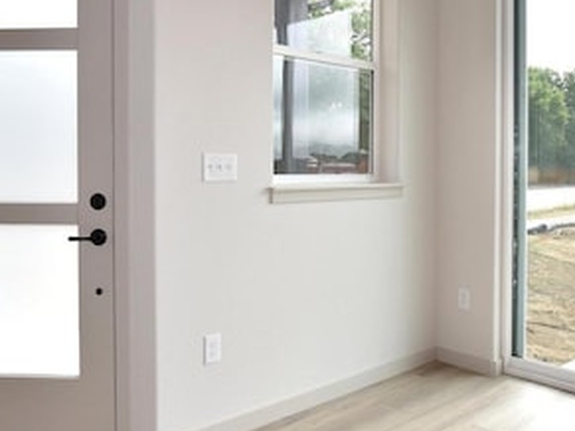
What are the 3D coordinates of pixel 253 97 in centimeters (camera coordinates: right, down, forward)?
(-15, -56, 281)

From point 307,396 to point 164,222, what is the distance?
1206 mm

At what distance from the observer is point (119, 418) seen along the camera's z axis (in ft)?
8.37

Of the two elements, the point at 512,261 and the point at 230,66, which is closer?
the point at 230,66

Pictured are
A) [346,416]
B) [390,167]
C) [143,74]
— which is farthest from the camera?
[390,167]

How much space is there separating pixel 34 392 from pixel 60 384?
11cm

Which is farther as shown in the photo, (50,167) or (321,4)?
(321,4)

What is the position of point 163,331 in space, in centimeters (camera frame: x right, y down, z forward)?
(-51, 47, 255)

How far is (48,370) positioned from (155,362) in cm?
47

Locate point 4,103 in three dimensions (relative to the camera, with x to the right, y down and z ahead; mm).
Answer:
(-1183, -474, 2568)

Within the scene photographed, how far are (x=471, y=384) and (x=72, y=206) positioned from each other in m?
2.32

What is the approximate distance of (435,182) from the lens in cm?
373

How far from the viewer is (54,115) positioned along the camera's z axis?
8.37 ft

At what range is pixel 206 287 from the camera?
2.68 m

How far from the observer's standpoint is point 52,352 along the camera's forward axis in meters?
2.61

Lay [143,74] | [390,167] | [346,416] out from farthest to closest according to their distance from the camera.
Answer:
[390,167], [346,416], [143,74]

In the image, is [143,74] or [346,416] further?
[346,416]

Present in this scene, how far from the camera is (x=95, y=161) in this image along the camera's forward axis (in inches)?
99.1

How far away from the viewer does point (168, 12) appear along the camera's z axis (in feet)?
8.13

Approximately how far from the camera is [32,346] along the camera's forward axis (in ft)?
8.58

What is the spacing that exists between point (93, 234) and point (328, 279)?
4.05 ft

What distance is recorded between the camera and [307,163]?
127 inches

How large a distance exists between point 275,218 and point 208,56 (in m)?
0.82
